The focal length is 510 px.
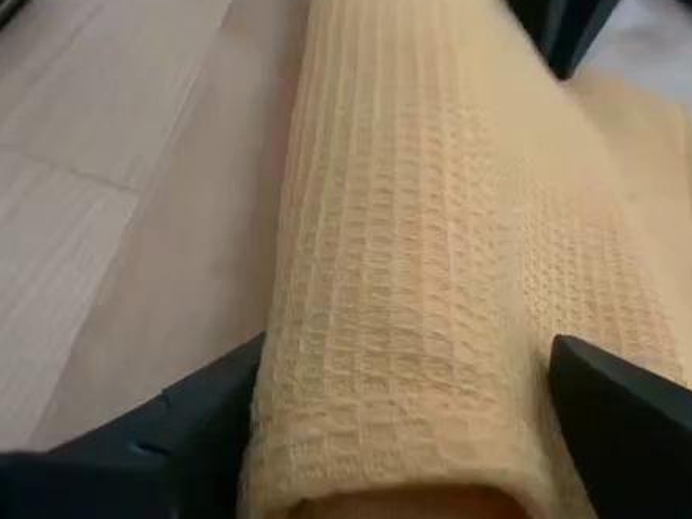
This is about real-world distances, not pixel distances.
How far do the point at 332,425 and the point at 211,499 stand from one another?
19 millimetres

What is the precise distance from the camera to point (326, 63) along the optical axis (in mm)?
137

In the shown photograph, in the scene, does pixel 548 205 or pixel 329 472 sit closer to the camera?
pixel 329 472

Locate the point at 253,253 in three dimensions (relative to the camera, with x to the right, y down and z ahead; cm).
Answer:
(-2.4, -0.1, 13.4)

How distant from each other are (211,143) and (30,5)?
0.057 meters

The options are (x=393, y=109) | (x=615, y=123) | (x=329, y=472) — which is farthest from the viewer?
(x=615, y=123)

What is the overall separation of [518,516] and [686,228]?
0.175 metres

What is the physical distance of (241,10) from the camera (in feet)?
0.590

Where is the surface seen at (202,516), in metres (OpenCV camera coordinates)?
(-0.019, 0.033, 0.067)

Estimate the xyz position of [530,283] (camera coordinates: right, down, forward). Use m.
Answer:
(0.046, 0.006, 0.125)

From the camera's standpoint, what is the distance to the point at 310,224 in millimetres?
104

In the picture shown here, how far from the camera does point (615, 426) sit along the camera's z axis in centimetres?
8.0

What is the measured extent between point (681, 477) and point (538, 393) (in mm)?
36

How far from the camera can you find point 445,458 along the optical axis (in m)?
0.075

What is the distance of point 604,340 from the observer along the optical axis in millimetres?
128

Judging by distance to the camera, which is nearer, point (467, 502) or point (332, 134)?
point (467, 502)

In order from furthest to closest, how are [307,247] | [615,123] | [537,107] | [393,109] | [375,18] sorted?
[615,123] > [537,107] > [375,18] > [393,109] > [307,247]

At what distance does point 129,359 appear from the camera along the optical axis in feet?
0.356

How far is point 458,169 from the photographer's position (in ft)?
0.382

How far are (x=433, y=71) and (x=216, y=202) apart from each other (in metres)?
0.067

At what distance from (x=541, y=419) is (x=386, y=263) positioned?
0.140ft

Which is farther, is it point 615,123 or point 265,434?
point 615,123

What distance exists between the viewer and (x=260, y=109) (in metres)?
0.162
